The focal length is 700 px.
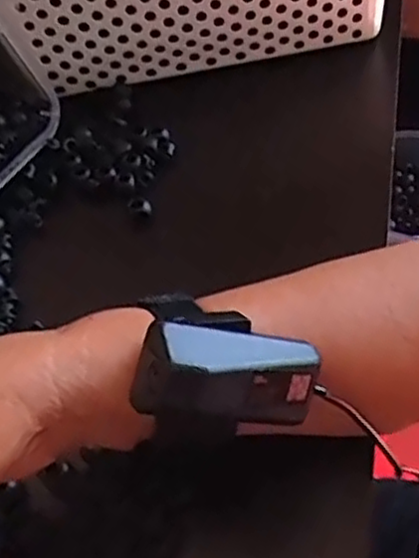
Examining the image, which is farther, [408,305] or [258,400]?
[408,305]

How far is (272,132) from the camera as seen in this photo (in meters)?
0.574

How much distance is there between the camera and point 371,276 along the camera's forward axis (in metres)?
0.313

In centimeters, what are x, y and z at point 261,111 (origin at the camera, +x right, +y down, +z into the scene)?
(4.3, -13.8, 56.4)

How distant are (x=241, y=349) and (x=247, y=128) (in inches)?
13.45

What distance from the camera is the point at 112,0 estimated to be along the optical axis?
45.6cm

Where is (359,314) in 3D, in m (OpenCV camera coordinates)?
(0.066, 0.015, 0.302)

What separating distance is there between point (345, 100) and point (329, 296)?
0.308 m

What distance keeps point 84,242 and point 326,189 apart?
0.217 metres

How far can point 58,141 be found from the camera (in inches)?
19.21

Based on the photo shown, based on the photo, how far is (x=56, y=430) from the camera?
279 mm

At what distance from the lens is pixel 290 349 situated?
27.3 cm

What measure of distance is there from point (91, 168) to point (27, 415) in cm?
24.3

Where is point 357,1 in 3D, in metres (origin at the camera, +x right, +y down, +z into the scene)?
(0.106, -0.200, 0.479)

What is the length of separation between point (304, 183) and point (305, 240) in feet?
0.164

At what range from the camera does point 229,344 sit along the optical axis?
0.261m

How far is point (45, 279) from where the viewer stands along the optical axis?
0.480 m

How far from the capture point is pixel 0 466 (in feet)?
0.871

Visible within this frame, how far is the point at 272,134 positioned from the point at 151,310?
31.4 cm
